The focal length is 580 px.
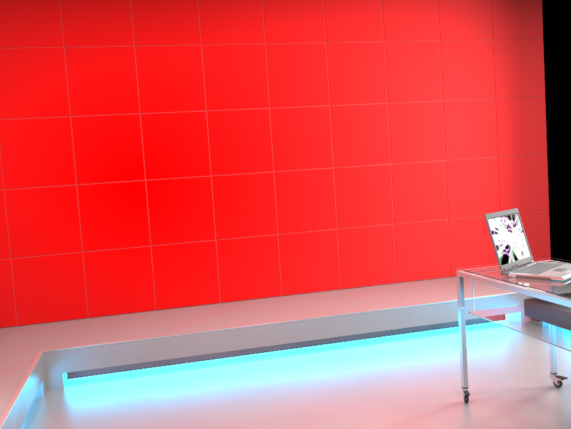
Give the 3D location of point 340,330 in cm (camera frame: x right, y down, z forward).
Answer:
(38, 79, 397)

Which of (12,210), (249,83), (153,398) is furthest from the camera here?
(249,83)

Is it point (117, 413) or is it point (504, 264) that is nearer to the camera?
point (504, 264)

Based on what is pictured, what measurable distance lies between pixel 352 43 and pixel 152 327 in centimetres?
271

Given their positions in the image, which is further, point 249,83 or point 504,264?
point 249,83

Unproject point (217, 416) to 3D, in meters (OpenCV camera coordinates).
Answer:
(-0.35, 1.04, 2.99)

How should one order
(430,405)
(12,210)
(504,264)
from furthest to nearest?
(12,210)
(430,405)
(504,264)

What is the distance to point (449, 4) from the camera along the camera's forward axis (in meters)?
4.93

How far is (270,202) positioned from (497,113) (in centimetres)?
215

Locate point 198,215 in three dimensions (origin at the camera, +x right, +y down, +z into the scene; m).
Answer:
(-0.67, 0.01, 4.48)

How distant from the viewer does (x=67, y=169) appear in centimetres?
422

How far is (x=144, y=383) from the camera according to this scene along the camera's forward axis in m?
3.54

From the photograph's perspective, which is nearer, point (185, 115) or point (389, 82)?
point (185, 115)

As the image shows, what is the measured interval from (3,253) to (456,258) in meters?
3.63

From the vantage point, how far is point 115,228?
171 inches

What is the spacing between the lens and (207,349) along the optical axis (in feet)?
12.3

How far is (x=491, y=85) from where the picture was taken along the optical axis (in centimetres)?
506

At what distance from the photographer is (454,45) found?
4.96 m

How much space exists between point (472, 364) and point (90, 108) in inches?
124

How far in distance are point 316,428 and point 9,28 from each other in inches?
134

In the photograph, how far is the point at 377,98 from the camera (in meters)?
4.81

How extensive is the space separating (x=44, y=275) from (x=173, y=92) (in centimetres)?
166

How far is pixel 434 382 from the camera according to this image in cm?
330
